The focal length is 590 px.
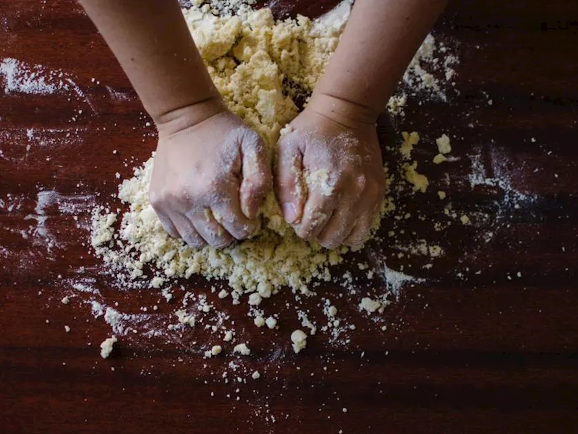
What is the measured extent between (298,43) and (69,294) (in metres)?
0.41

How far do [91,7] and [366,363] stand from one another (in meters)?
0.48

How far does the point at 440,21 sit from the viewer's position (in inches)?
30.4

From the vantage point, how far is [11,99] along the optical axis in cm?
72

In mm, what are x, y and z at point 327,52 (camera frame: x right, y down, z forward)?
(47, -201, 726)

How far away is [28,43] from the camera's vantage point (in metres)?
0.74

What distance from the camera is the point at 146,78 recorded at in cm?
60

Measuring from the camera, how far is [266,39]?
71 cm

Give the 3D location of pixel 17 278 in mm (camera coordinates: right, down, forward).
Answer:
(-320, 72, 689)

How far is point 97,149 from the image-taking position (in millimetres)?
715

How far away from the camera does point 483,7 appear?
78cm

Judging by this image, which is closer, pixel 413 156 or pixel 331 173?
pixel 331 173

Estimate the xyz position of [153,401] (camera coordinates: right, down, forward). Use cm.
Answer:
(-15, 21, 67)

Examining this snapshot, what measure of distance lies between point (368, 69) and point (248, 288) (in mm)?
279

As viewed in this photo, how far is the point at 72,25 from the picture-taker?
74 centimetres

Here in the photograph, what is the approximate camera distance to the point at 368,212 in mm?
655

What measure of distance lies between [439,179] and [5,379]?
563mm
